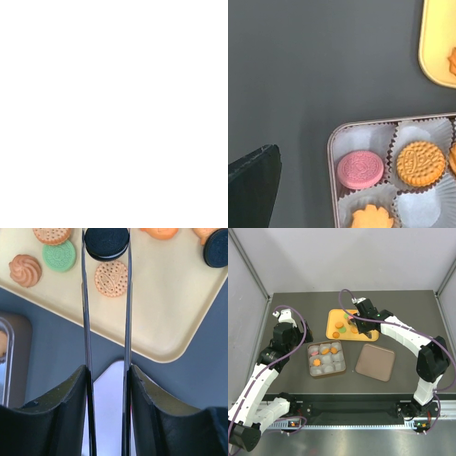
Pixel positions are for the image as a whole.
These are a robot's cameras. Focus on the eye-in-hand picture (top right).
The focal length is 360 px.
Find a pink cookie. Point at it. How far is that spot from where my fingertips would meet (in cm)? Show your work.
Where the fingertips would meet: pixel (383, 153), depth ≈ 14.9 cm
Pink cookie: pixel (359, 169), depth ≈ 33.9 cm
Ahead = object depth - fingertip depth = 33.9 - 14.9 = 19.0 cm
Right of the fingertips ≈ -2.1 cm
Down from the fingertips ≈ 4.0 cm
Straight-line distance = sqrt(ahead^2 + right^2 + down^2) = sqrt(19.0^2 + (-2.1)^2 + 4.0^2) = 19.5 cm
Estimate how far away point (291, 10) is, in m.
0.379
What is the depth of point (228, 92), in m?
0.351
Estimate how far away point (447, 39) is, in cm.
40.9
